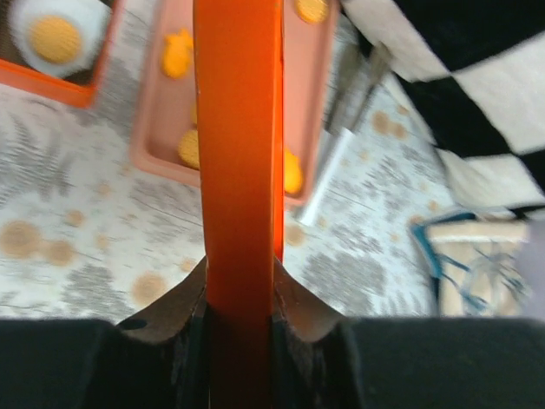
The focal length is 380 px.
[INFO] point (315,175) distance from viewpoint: 53.7 cm
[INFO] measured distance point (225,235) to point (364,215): 52.6 cm
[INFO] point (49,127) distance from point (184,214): 17.4 cm
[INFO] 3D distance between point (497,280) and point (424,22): 42.9 cm
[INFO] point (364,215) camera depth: 58.7 cm
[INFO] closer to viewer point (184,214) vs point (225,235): Point (225,235)
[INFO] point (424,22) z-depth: 46.8 cm
